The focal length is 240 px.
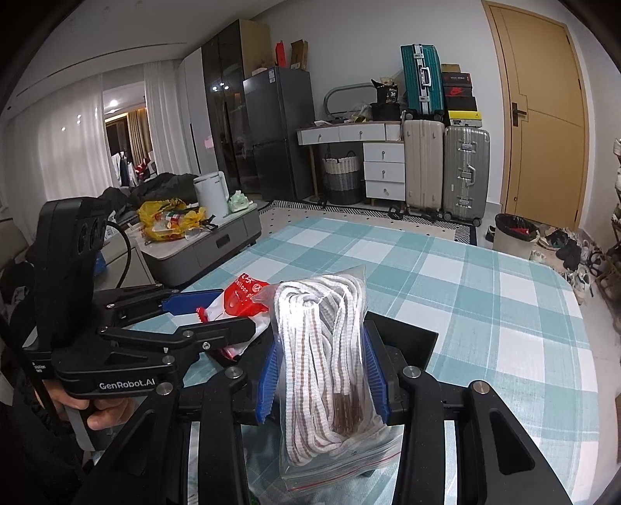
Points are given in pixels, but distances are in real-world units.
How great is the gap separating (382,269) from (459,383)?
0.776 ft

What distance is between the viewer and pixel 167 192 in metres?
1.531

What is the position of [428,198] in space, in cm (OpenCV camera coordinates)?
(81.4, -54.4, 165.1)

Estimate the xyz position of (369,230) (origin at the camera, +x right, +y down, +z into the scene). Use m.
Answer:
(0.108, -0.090, 0.539)

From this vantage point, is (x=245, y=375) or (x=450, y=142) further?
(x=450, y=142)

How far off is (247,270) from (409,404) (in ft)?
1.356

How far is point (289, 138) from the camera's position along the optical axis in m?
1.995

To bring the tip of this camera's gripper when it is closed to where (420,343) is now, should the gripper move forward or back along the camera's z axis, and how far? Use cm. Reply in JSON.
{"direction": "forward", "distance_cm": 5.6}

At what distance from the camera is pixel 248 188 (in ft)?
9.242

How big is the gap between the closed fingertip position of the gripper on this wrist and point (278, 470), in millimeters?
145

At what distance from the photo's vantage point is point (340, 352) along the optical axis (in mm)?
100

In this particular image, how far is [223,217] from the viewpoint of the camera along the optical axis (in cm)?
105.7

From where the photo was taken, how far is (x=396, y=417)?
0.062 m

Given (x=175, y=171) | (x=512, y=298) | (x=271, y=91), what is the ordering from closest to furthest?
(x=512, y=298)
(x=271, y=91)
(x=175, y=171)

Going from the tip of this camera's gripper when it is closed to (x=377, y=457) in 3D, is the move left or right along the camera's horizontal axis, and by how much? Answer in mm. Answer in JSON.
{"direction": "right", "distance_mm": 28}

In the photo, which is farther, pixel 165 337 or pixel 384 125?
pixel 384 125

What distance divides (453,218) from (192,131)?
11.202 feet

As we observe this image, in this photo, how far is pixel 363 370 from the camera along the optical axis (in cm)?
9.7

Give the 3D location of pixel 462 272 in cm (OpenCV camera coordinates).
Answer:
(24.4, 0.6, 36.3)

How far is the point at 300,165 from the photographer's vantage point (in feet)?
7.147

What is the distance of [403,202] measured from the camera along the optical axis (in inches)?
73.17

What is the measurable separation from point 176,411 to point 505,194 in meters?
2.407

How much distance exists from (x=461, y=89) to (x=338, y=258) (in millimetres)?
1781

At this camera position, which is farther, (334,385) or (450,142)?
(450,142)

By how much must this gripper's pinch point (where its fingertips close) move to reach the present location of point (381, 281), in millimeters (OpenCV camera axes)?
(93, -18, 243)

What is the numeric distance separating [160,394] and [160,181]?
236.3 centimetres

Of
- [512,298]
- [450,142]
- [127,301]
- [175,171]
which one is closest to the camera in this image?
[127,301]
